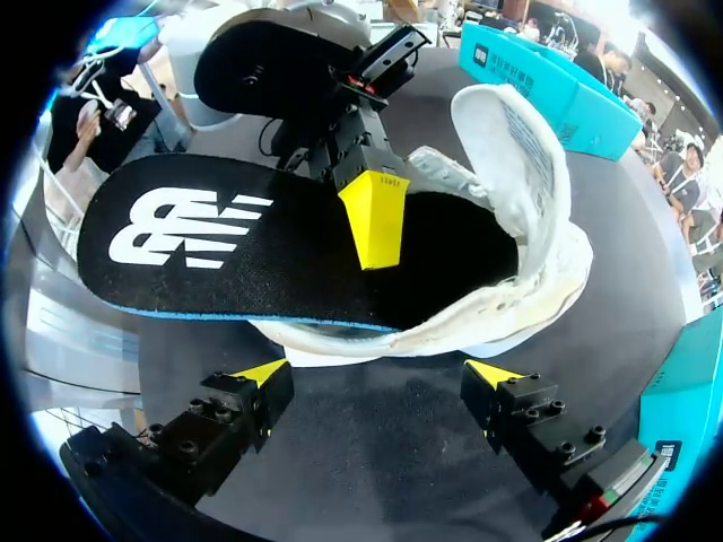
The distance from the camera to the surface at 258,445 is 2.4 inches.
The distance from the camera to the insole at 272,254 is 2.8 inches.
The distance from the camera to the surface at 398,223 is 3.9 inches.
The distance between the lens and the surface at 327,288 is 3.3 inches.
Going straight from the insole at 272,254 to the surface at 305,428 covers 6.3 inches.
